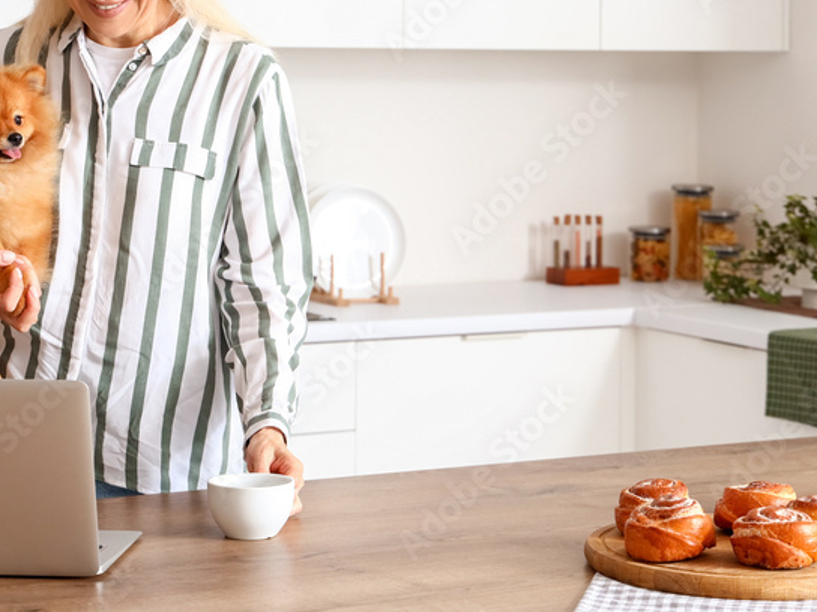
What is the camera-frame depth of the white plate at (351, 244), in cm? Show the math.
Edges: (355, 187), (355, 301)
True span parallel to the image plane ≈ 27.6 cm
Apparent span = 301 - 187 = 114 px
Focal length ≈ 1460 px
Depth = focal length × true span / apparent span = 1460 × 27.6 / 114 = 353.5 cm
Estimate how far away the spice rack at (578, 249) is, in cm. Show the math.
Edges: (545, 273), (620, 273)
True span parallel to the image plane ≈ 19.6 cm
Apparent span = 620 - 545 = 75 px
Depth = focal length × true span / apparent span = 1460 × 19.6 / 75 = 381.5 cm
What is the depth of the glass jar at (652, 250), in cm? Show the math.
Edges: (649, 224), (649, 282)
True span parallel to the image plane ≈ 15.1 cm
Apparent span = 282 - 224 = 58 px
Depth = focal length × true span / apparent span = 1460 × 15.1 / 58 = 380.1 cm
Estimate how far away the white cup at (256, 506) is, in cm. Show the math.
Edges: (207, 499), (295, 499)
True span parallel to the image plane ≈ 8.5 cm
Apparent span = 295 - 207 = 88 px
Depth = focal length × true span / apparent span = 1460 × 8.5 / 88 = 141.0 cm
